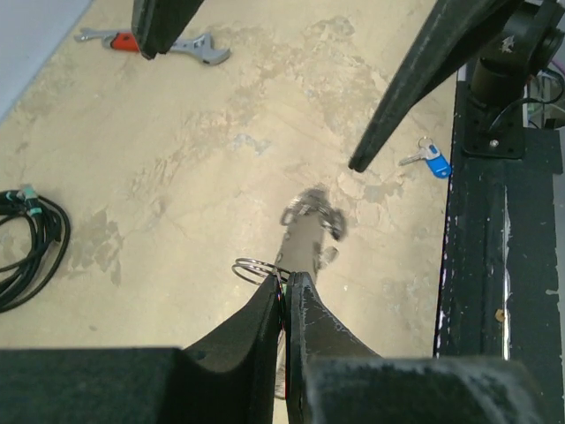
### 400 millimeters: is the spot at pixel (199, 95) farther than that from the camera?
yes

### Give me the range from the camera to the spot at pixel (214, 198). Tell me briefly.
The spot at pixel (214, 198) sits about 498 millimeters away.

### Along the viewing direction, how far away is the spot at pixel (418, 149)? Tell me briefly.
The depth is 469 millimeters.

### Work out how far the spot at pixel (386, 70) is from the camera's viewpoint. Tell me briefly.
It's roughly 550 millimeters from the lens.

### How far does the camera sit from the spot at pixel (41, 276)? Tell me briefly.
I'd estimate 490 millimeters.

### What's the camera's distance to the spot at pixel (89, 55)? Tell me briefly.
Estimated at 701 millimeters.

